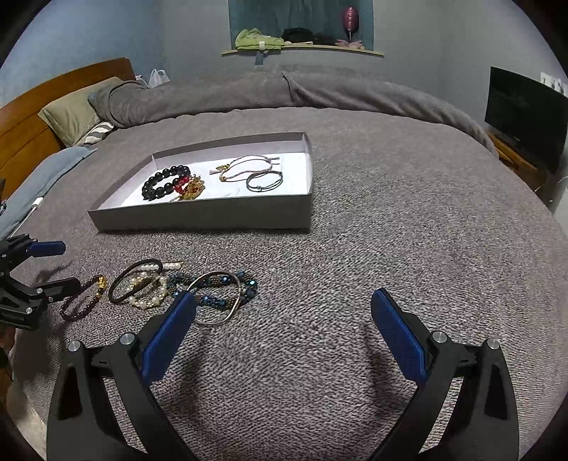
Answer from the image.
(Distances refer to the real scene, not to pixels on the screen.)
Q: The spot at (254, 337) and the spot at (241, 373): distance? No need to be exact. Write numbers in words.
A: one inch
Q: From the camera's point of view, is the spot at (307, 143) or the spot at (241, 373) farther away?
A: the spot at (307, 143)
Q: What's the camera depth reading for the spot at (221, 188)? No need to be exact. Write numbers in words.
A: eleven inches
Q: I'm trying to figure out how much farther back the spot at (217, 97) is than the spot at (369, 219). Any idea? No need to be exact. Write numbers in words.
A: eighteen inches
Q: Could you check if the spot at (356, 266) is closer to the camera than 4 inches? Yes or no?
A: no
